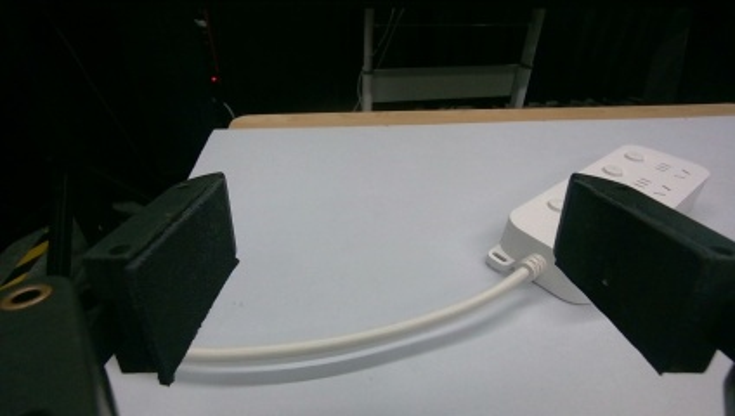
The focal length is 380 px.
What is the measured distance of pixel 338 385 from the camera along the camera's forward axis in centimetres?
18.7

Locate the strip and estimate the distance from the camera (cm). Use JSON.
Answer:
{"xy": [536, 226], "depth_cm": 24.7}

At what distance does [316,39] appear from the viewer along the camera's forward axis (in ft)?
5.924

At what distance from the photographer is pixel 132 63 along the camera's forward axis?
4.268ft

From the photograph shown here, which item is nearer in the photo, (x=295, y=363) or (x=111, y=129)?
(x=295, y=363)

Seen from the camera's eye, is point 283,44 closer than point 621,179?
No

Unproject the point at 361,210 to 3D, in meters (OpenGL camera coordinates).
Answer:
(-0.005, -0.002, -0.314)

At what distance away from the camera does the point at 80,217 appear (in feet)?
4.099

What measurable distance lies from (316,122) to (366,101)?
4.305 feet

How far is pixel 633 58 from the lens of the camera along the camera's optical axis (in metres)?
2.387

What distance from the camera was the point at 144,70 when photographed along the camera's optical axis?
1.318 metres

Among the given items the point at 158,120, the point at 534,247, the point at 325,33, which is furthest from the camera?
the point at 325,33

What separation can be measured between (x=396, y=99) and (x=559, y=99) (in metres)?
1.312

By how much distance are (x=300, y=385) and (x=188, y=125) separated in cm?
147.3

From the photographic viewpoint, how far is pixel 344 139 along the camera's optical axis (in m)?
0.433

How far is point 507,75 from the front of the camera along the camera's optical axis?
74.41 inches

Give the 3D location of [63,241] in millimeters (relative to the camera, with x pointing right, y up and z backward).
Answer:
(-940, -103, -1152)

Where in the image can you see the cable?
(364, 335)

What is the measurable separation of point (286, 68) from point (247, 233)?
5.823 ft
